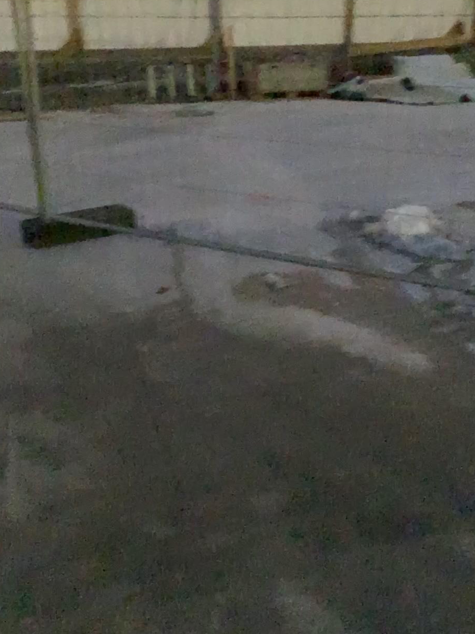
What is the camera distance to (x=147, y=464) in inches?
108

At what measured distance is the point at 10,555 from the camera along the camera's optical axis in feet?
7.66

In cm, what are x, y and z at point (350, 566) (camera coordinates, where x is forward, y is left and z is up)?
(226, -30, -67)

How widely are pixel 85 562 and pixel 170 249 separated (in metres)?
2.71

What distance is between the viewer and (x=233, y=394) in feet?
10.4

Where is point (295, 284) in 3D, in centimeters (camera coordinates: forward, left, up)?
(425, -30, 17)

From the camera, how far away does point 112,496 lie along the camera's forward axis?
258 centimetres

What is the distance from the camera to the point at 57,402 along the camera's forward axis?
124 inches

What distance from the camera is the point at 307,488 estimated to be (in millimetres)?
2598

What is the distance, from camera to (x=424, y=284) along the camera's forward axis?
161 inches

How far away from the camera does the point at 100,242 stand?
4.92m

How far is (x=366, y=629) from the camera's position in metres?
2.05

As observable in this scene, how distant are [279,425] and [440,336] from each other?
41.1 inches

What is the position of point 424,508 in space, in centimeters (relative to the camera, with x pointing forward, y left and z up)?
(249, -56, -57)
